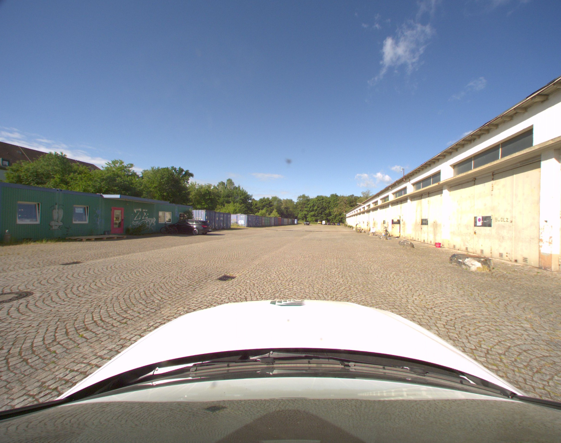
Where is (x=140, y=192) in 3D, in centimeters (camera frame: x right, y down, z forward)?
(-2643, -501, 3857)

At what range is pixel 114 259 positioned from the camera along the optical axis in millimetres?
8227

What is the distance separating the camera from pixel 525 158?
7.42 meters

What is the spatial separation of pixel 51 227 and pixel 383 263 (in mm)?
17895

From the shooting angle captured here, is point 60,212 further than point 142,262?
Yes

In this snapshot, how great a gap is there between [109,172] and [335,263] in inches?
1671

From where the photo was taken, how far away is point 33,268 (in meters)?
6.60

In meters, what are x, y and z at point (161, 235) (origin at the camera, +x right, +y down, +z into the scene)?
(-11.19, 1.33, 19.13)

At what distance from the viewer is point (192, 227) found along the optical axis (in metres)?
19.8

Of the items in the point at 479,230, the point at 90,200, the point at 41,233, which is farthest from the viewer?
the point at 90,200

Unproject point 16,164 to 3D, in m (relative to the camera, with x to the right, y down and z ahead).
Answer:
(-65.58, -13.41, 51.48)

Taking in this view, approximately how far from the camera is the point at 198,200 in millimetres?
63281

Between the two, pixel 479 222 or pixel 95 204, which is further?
pixel 95 204

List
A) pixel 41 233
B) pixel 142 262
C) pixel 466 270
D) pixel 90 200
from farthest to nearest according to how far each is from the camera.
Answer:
1. pixel 90 200
2. pixel 41 233
3. pixel 142 262
4. pixel 466 270

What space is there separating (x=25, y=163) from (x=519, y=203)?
74.6 metres

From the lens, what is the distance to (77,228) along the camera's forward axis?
536 inches

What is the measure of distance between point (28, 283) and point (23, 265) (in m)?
3.49

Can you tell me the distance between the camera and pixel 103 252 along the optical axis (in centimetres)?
958

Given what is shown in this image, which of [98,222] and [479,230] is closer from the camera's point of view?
[479,230]

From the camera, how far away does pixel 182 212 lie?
23831 mm

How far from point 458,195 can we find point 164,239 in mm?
18782

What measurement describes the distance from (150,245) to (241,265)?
8.12 meters

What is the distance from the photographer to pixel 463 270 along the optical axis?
6611mm
